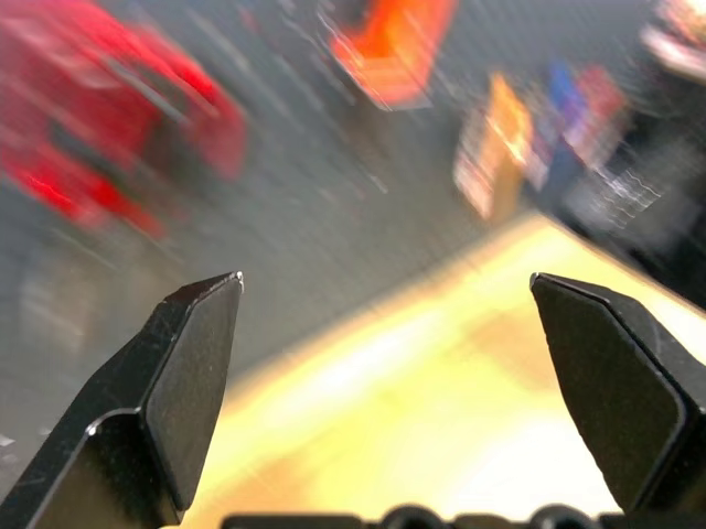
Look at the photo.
Depth estimate for pixel (396, 222), please. Answer: Close to 40.6 cm.
Is pixel (172, 331) at a shallower depth than pixel (386, 370)? Answer yes or no. Answer: Yes
Tell me how far into the scene pixel (407, 396) sits, measured from the camera. Answer: I'd say 41.3 cm.
